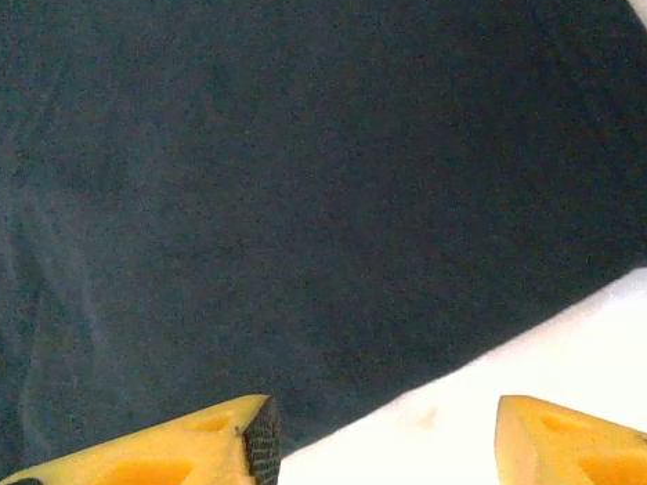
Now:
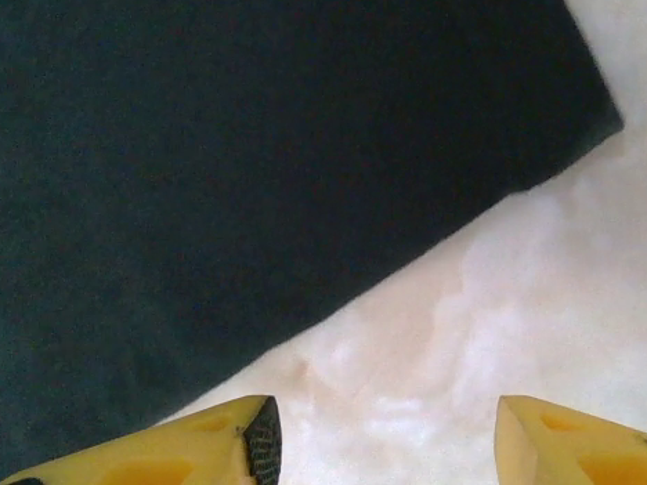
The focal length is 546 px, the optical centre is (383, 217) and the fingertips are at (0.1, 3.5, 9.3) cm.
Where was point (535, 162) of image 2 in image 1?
out of view
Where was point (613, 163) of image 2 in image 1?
out of view
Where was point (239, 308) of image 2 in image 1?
[381, 352]
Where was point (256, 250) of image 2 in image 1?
[400, 301]
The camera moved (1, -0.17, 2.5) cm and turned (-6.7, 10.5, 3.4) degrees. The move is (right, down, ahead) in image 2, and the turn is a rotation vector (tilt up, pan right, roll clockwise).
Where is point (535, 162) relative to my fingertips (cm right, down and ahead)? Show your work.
Same point in image 1: out of view, so can't triangulate
Estimated depth ≈ 12.2 cm
Right of the camera = (x − centre x) × depth ÷ focal length = (535 − 383) × 12.2 ÷ 546 = 3.4 cm
Down from the camera = (y − centre y) × depth ÷ focal length = (162 − 217) × 12.2 ÷ 546 = -1.2 cm
From the fingertips = (right, down, depth) − fingertips = (3.4, -1.2, 12.2) − (0.1, 3.5, 9.3) = (3.3, -4.7, 2.9) cm
Between the fingers? no
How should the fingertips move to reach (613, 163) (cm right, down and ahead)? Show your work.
Same point in image 1: out of view, so can't triangulate
Estimated depth ≈ 11.6 cm
Right of the camera = (x − centre x) × depth ÷ focal length = (613 − 383) × 11.6 ÷ 546 = 4.9 cm
Down from the camera = (y − centre y) × depth ÷ focal length = (163 − 217) × 11.6 ÷ 546 = -1.1 cm
From the fingertips = (right, down, depth) − fingertips = (4.9, -1.1, 11.6) − (0.1, 3.5, 9.3) = (4.8, -4.6, 2.3) cm
Between the fingers? no
